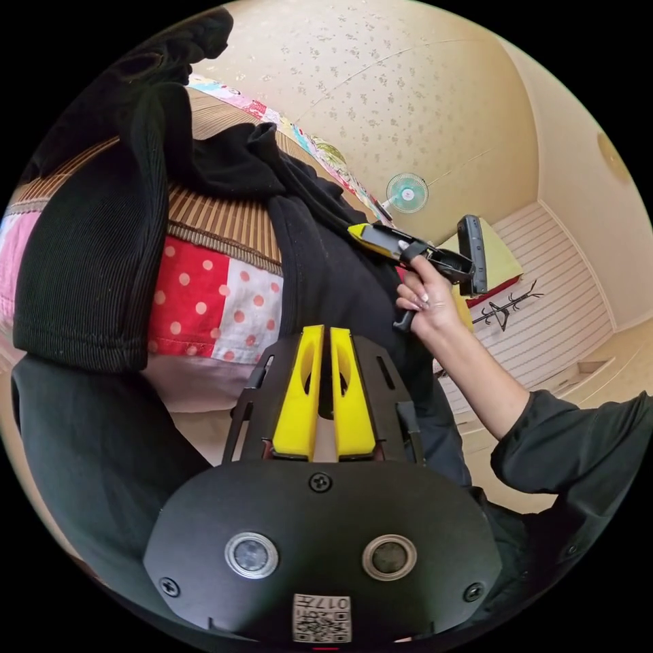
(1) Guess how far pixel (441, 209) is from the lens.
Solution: approximately 219.2cm
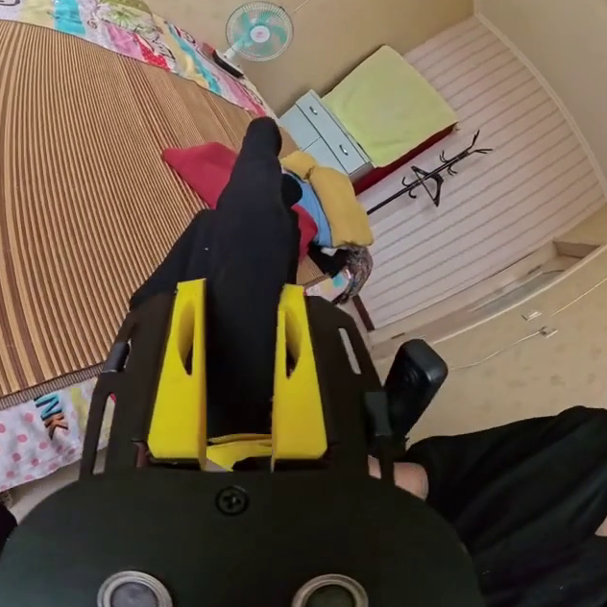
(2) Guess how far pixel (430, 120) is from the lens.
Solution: approximately 229.7cm
